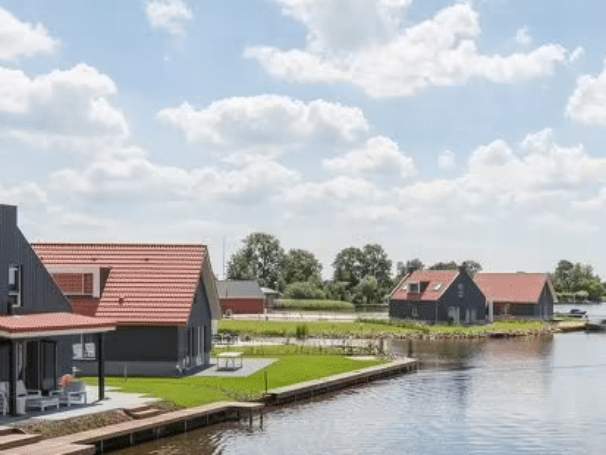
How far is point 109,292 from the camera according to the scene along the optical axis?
150 feet

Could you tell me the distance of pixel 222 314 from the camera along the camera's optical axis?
5106cm

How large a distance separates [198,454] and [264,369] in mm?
17662

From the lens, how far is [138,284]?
45837mm

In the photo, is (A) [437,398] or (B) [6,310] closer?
(B) [6,310]

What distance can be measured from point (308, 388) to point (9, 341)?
47.7 ft

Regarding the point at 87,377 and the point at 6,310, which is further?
the point at 87,377

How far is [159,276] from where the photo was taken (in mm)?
45999

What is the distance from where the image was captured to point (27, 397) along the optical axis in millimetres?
31933

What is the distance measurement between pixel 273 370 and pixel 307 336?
2573cm

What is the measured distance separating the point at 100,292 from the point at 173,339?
5.60 m

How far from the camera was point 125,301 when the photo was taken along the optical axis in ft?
148

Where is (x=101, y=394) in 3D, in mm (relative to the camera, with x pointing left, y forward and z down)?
(7494, 35313, 6339)

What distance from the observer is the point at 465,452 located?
29.4m

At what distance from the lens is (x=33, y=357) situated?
36158mm

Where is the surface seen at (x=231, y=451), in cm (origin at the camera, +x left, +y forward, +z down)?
(225, 2970, 732)

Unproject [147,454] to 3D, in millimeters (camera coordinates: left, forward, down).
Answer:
(4828, 29317, 7217)

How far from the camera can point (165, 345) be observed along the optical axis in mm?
43899

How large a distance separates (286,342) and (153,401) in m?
32.8

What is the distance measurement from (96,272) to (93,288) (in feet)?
2.76
